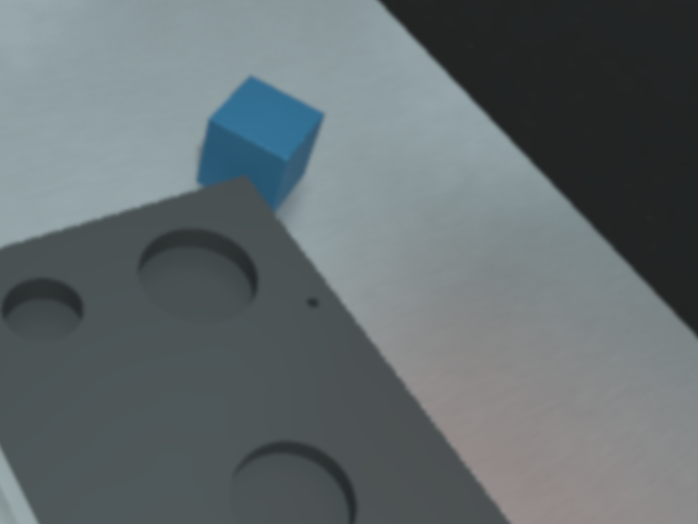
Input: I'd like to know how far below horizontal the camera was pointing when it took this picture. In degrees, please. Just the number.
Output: 46
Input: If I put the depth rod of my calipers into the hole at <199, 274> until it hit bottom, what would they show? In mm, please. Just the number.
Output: 11
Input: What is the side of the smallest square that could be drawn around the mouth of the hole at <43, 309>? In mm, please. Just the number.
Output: 28
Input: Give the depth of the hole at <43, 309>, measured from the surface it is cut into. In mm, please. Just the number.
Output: 13
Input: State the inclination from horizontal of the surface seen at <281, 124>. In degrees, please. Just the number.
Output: 0
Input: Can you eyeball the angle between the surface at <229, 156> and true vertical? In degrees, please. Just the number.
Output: 0
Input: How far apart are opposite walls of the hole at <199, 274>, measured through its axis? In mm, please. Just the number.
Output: 46
